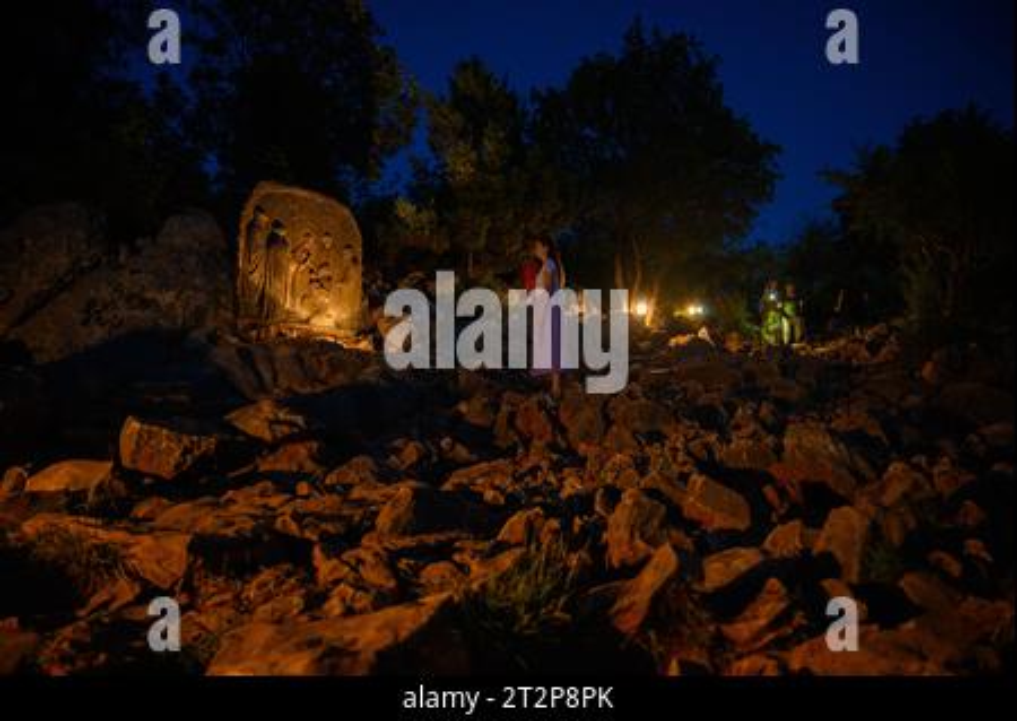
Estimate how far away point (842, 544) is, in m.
3.041
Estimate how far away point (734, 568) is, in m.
3.063
